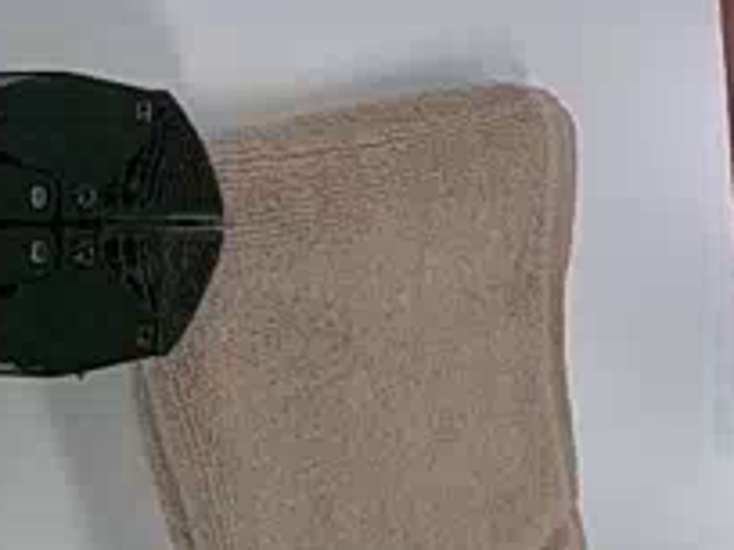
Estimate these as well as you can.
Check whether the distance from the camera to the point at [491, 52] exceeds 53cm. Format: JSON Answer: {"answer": false}
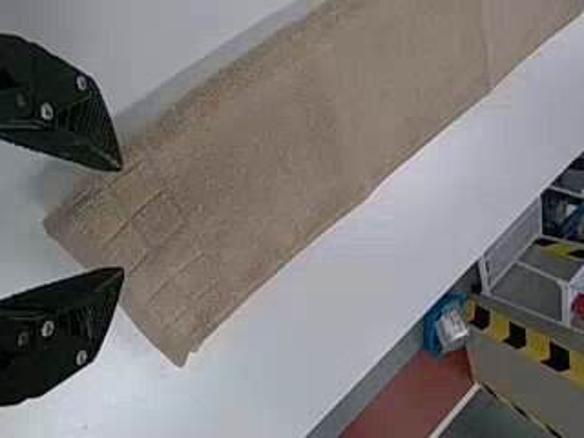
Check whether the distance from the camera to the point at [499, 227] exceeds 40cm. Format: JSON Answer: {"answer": true}
